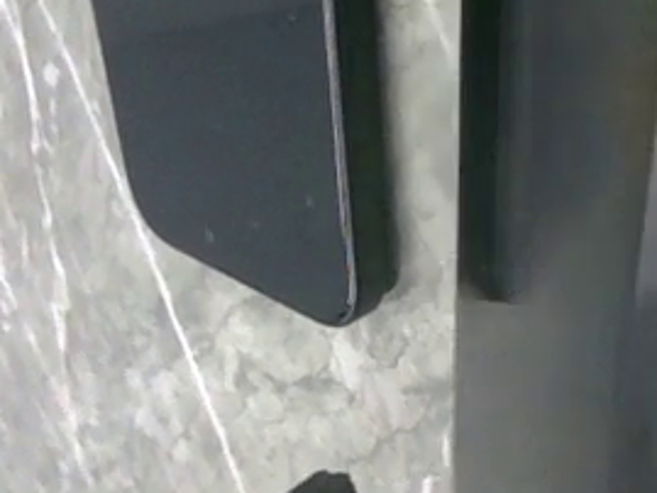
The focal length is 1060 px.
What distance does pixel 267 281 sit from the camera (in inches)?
8.18

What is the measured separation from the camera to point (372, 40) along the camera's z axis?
172 mm

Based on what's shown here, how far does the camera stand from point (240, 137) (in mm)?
197

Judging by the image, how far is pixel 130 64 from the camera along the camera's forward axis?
0.22 metres

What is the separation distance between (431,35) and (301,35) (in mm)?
22

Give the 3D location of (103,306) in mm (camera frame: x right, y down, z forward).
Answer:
(-59, 17, 303)

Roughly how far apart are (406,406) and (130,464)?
0.16 meters

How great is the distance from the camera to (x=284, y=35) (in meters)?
0.18

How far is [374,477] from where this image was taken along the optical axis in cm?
22.7

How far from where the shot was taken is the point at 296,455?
251 mm

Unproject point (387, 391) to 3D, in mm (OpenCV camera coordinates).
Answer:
(12, 29, 209)

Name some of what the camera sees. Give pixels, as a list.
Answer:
- black phone [565,396]

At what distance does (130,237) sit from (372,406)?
3.40 inches

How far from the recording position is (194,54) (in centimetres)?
19.9
